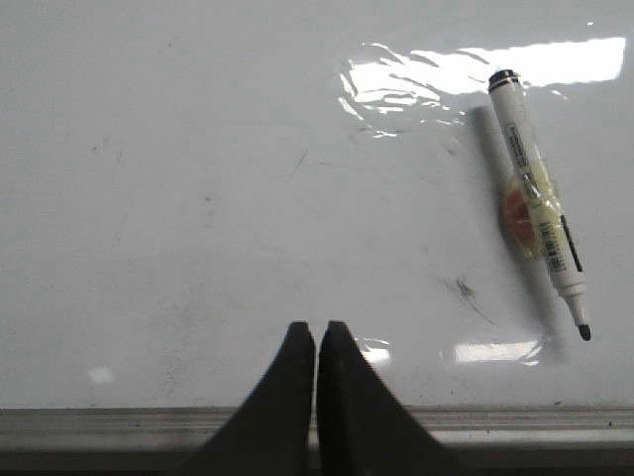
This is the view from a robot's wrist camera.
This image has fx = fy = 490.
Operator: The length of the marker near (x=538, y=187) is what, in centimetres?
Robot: around 13.8 cm
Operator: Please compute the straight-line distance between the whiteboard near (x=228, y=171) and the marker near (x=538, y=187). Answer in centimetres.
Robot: around 15.9 cm
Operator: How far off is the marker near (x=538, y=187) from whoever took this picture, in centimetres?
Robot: around 24.2 cm
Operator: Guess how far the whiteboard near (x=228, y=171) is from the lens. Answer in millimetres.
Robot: around 266 mm
